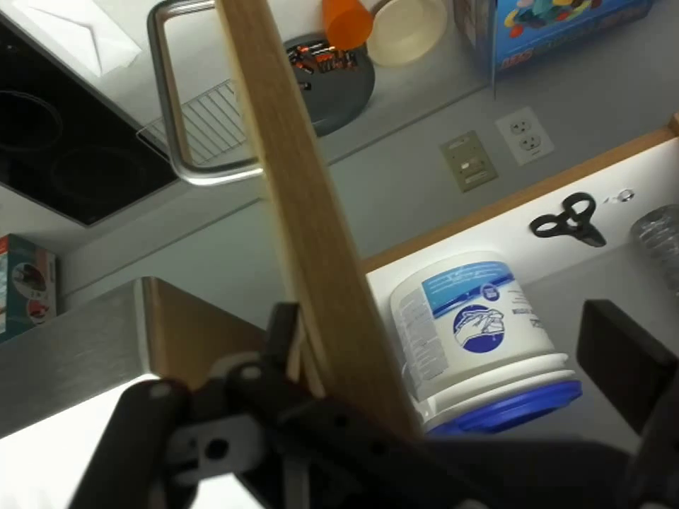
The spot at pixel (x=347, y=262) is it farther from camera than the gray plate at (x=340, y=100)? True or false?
false
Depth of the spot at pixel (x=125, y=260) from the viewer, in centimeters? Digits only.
115.7
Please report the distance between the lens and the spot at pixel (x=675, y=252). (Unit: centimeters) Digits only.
63.8
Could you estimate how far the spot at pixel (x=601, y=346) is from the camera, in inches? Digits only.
5.8
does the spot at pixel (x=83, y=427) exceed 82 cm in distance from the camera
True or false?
false
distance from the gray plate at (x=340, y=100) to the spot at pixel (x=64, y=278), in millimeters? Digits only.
764
